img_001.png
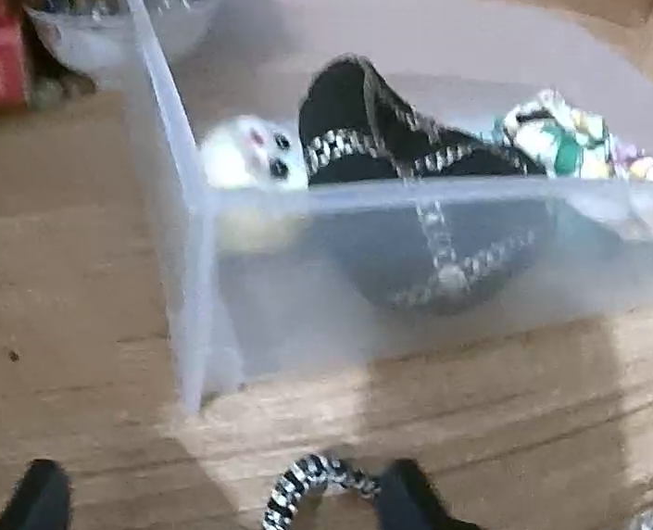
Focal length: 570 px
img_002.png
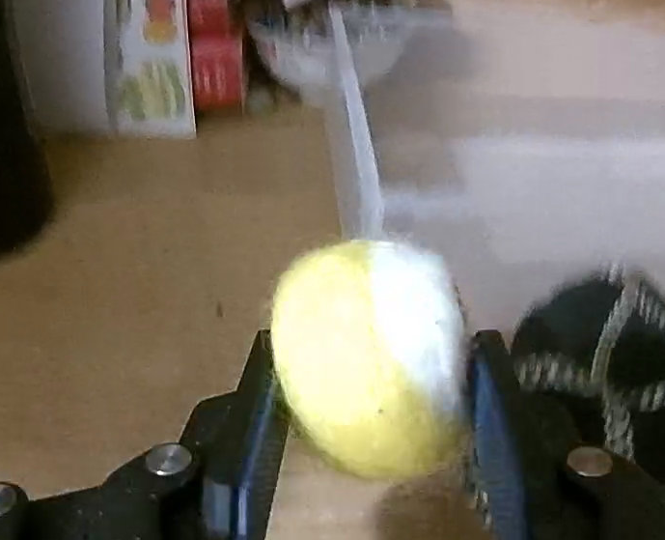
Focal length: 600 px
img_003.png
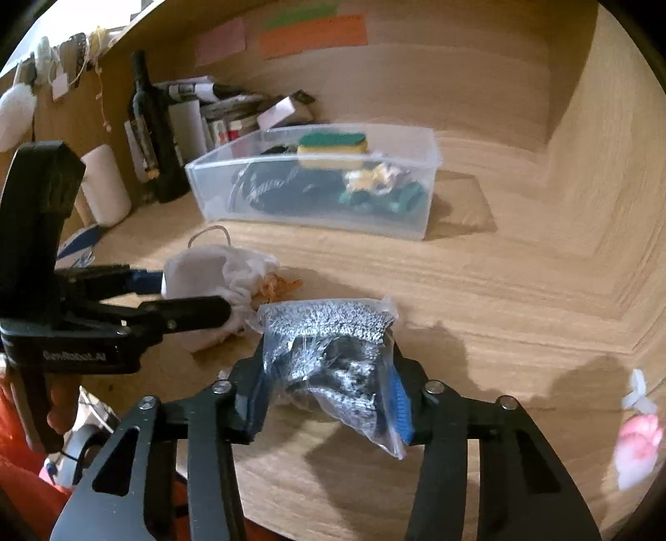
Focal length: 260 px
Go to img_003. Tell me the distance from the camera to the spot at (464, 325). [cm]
The image puts the spot at (464, 325) at a depth of 14.4 centimetres.
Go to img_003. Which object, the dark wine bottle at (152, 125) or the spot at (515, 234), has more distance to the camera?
As for the dark wine bottle at (152, 125) and the spot at (515, 234), the farther away is the dark wine bottle at (152, 125).
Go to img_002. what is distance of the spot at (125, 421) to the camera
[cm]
From where the picture was taken, the spot at (125, 421) is about 19.5 centimetres away.
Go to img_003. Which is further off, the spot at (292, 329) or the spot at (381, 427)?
Of the pair the spot at (292, 329) and the spot at (381, 427), the one farther out is the spot at (292, 329).
